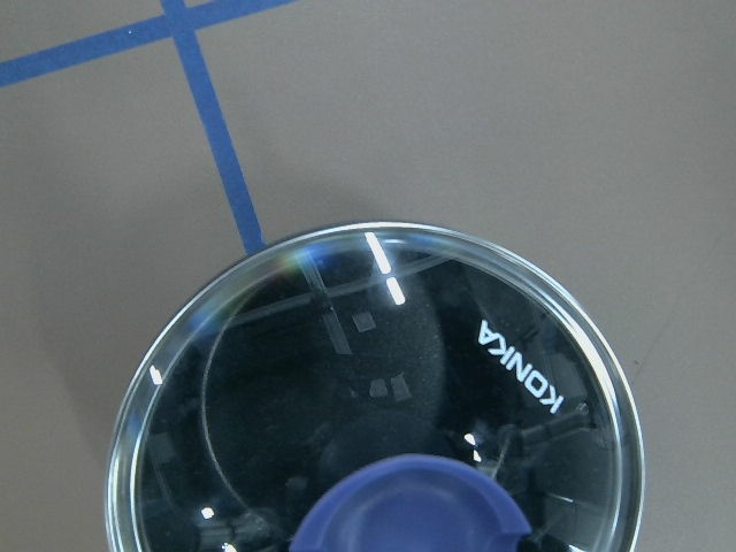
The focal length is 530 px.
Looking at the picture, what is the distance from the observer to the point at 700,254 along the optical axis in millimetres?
276

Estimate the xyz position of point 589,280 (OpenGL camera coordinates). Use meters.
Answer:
(0.112, -0.001, -0.271)

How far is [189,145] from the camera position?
24.5cm

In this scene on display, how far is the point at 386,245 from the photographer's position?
0.679 feet

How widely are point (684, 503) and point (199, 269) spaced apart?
0.283 m

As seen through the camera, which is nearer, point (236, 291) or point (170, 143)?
point (236, 291)

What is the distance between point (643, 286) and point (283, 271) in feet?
0.616

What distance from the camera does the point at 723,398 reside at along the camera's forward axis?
0.284 m

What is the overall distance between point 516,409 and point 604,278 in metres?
0.096

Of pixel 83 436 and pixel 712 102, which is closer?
pixel 83 436

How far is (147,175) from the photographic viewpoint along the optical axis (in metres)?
0.244

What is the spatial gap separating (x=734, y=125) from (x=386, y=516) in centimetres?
26.5

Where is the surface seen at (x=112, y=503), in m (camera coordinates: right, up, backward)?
(-0.092, -0.081, -0.192)

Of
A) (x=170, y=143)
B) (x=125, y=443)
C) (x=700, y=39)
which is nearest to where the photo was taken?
(x=125, y=443)

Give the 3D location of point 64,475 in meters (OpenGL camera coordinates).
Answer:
(-0.143, -0.093, -0.250)

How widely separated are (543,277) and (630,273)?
93 millimetres

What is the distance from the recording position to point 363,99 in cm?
25.2

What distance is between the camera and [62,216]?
24.1 centimetres

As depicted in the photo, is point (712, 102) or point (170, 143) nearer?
point (170, 143)

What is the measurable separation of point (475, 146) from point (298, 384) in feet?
0.460

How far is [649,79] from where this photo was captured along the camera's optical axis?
0.266m

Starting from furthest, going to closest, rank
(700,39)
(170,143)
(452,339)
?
(700,39) > (170,143) > (452,339)

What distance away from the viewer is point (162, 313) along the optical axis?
9.81 inches
